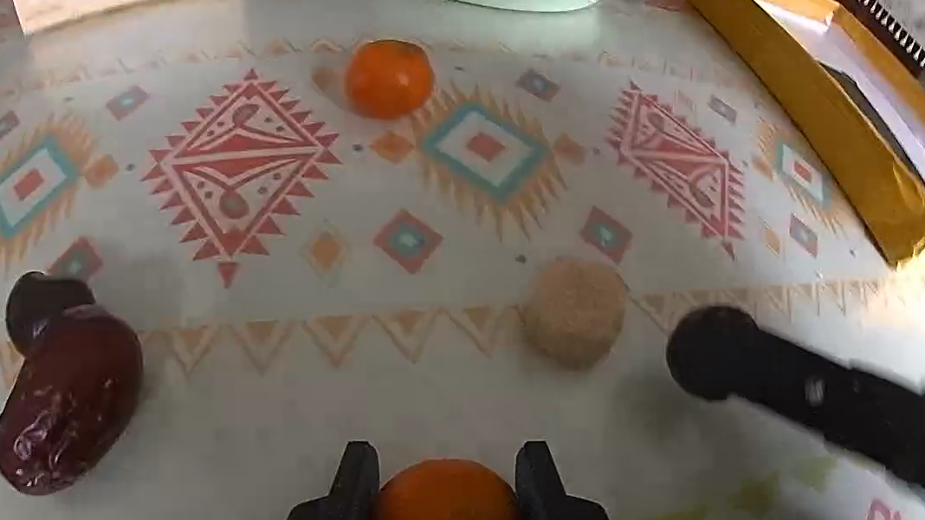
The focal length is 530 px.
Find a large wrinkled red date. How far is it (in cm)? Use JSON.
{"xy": [67, 398], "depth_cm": 9.9}
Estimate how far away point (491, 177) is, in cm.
19.2
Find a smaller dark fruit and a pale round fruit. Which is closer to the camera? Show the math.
Smaller dark fruit: pixel (39, 311), depth ≈ 11.4 cm
Pale round fruit: pixel (573, 313), depth ≈ 14.5 cm
Comparison: 11.4 < 14.5
Answer: smaller dark fruit
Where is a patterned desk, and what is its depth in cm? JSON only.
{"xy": [242, 359], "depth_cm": 14.1}
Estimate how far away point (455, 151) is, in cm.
19.6
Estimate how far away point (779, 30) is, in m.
0.26
